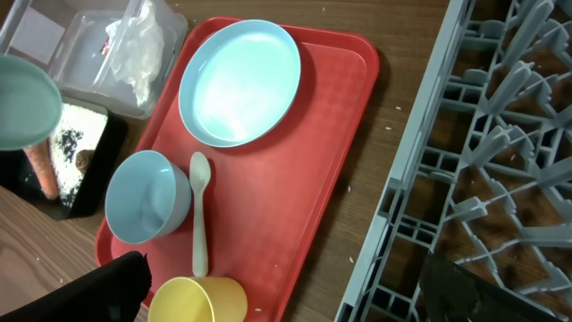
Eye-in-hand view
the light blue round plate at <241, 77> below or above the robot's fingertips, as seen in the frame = above
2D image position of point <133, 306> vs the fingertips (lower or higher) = lower
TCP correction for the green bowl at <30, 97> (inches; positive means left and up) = [10, 0]
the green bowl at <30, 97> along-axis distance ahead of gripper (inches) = 9
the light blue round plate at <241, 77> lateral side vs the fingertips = left
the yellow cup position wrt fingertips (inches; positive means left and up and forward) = [4, -7, 5]
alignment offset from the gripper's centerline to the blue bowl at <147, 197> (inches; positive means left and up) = [8, -6]
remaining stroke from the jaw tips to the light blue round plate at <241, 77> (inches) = 14
